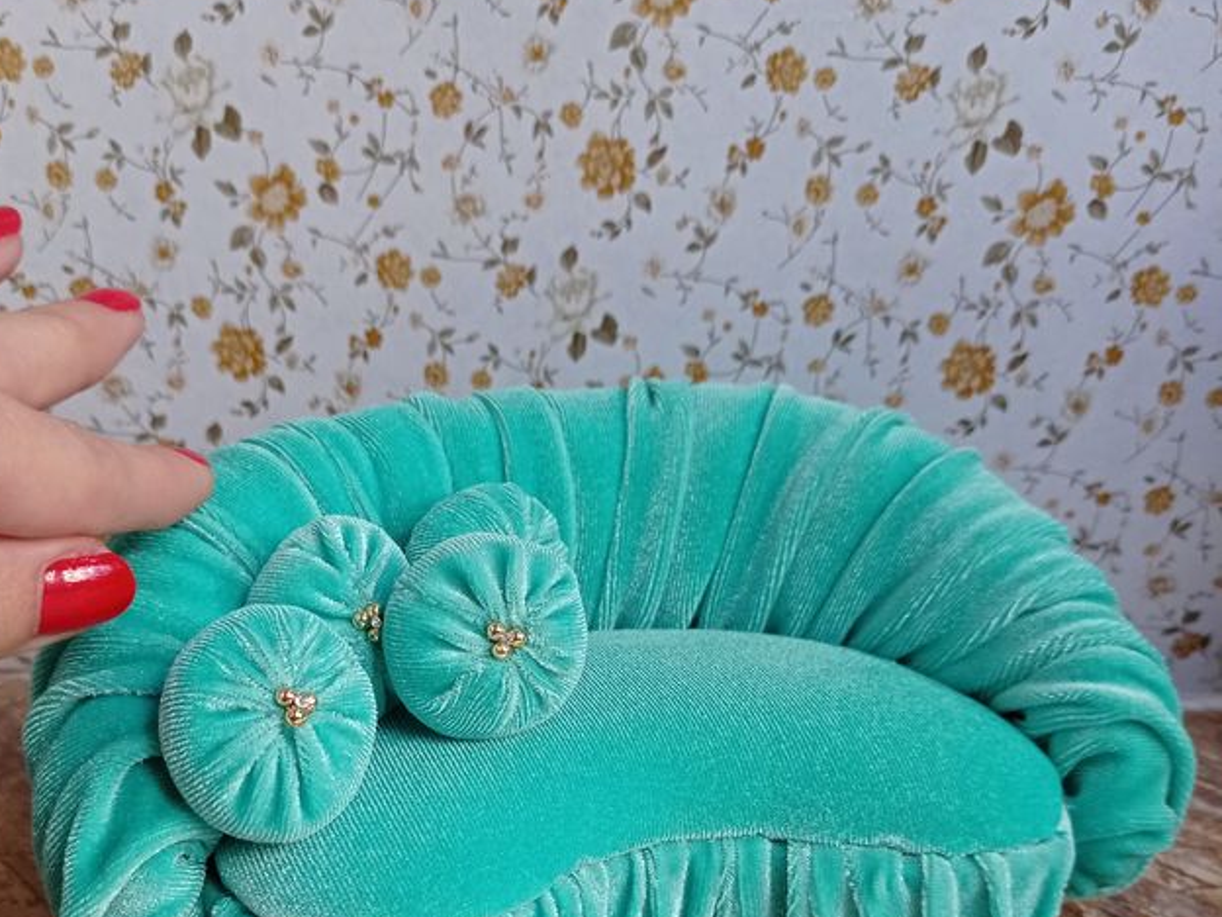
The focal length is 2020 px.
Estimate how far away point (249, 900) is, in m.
0.355
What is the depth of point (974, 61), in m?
0.512
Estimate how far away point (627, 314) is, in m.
0.542
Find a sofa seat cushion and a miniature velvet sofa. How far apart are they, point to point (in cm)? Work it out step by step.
Sofa seat cushion: pixel (647, 855), depth ≈ 37.9 cm
Miniature velvet sofa: pixel (580, 725), depth ≈ 38.0 cm
Gap in the image plane ≈ 2.7 cm
Depth gap = 38.0 - 37.9 = 0.1 cm
Distance = √(gap in the image plane² + depth gap²) = √(2.7² + 0.1²) = 2.7 cm
